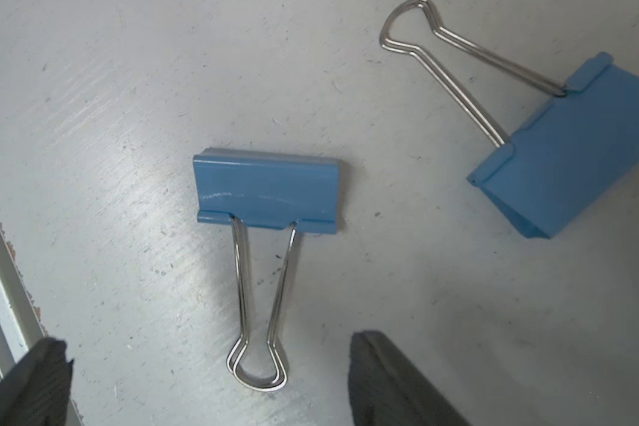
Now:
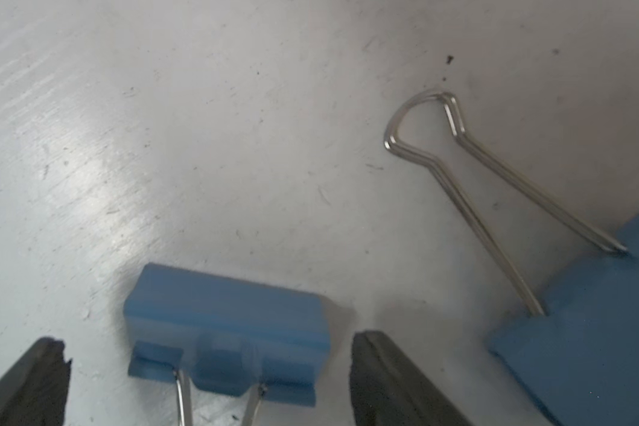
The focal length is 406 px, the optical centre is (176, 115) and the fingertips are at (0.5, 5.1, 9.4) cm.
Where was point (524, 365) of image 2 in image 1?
[498, 186]
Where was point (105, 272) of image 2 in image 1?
[179, 157]
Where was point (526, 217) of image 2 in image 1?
[496, 83]
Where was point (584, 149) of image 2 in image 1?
[539, 28]
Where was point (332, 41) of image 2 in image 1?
out of view
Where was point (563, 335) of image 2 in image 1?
[523, 157]
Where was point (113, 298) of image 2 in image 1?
[185, 175]
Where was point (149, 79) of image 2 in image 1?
[205, 19]
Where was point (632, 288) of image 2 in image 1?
[577, 117]
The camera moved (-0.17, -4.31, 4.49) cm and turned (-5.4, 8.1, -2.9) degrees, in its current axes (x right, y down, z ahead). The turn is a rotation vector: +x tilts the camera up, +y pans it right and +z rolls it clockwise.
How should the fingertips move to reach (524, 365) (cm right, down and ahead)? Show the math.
In image 1: (498, 186)
Lens distortion: small
Without the rotation = (498, 186) rotated by (5.4, -8.1, 2.9) degrees = (408, 156)
Parallax in y = 156 - 365 = -209 px
Pixels from centre = 156 - 115 = 41 px
Depth = (focal length × move down - pixels from centre × move ahead) / parallax = (406 × (-4.31) - 41 × 4.49) / (-209) = (-1749.86 - 184.09) / (-209) = -1933.95 / (-209) = 9.3 cm
Right of the camera ≈ 8.0 cm
Down from the camera ≈ 5.3 cm
Offset = (right, down, depth) - fingertips = (8.0, 5.3, 9.3) - (0.5, 5.1, 9.4) = (7.5, 0.2, -0.1) cm
Between the fingers? no
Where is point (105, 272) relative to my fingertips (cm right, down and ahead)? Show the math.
In image 1: (179, 157)
Lens distortion: small
Without the rotation = (179, 157) rotated by (5.4, -8.1, 2.9) degrees = (120, 117)
Parallax in y = 117 - 272 = -155 px
Pixels from centre = 117 - 115 = 2 px
Depth = (focal length × move down - pixels from centre × move ahead) / parallax = (406 × (-4.31) - 2 × 4.49) / (-155) = (-1749.86 - 8.98) / (-155) = -1758.84 / (-155) = 11.3 cm
Right of the camera ≈ -2.0 cm
Down from the camera ≈ 4.1 cm
Offset = (right, down, depth) - fingertips = (-2.0, 4.1, 11.3) - (0.5, 5.1, 9.4) = (-2.5, -1.0, 1.9) cm
Between the fingers? no
